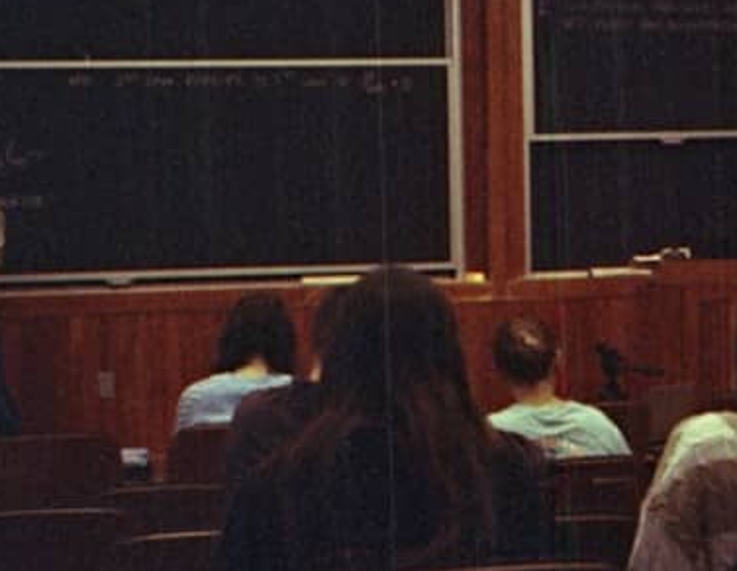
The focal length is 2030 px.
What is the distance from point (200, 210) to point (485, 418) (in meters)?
5.88

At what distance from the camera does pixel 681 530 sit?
285 centimetres

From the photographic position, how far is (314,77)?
29.6 ft

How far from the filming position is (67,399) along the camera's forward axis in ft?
27.9

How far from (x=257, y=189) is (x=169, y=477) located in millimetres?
4302

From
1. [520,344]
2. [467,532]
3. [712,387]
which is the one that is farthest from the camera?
[712,387]

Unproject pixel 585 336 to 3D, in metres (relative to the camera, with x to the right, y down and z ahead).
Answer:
(0.93, 0.22, 8.73)

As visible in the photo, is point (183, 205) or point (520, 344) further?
point (183, 205)

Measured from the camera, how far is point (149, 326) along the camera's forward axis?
28.1 feet

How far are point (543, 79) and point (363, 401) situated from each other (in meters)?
6.23

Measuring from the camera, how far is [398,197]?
9.11 meters

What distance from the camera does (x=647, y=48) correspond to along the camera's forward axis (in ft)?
30.4

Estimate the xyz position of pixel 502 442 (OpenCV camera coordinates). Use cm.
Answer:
(21, 24, 315)

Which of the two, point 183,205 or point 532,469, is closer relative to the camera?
point 532,469

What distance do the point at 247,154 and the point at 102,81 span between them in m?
0.70

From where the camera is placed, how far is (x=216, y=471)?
4.71 metres

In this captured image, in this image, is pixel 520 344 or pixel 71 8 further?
pixel 71 8

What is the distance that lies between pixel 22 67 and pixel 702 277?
119 inches

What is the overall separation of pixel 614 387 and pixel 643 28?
8.58 feet

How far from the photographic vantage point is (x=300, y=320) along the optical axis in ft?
28.2

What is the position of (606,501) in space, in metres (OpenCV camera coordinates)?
(0.45, 0.41, 3.85)

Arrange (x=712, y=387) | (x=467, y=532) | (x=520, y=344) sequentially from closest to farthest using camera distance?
(x=467, y=532) → (x=520, y=344) → (x=712, y=387)

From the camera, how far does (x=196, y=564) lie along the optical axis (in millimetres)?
3433
